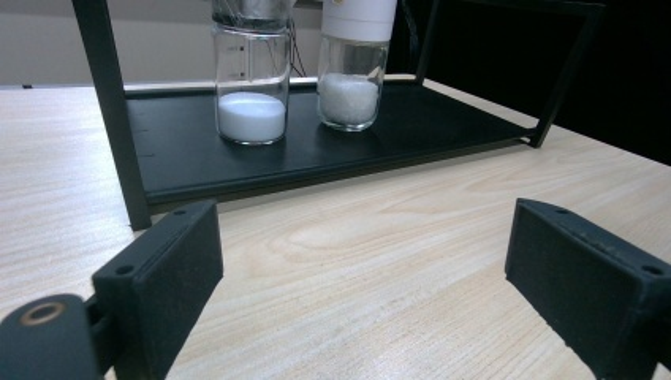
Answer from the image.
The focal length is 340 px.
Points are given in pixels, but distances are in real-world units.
**Question:** Let me check the distance from the spot at pixel (176,68) to the spot at pixel (94,203). Reply in plain English.
**Answer:** They're about 1476 mm apart.

**Question:** Let me check the distance from the spot at pixel (625,132) to the spot at pixel (203,186). Reply in plain English.
**Answer:** They're about 905 mm apart.

**Question:** Let me check the distance from the spot at pixel (363,138) to the spot at pixel (195,19). Reply in plain English.
**Answer:** They're about 1424 mm apart.

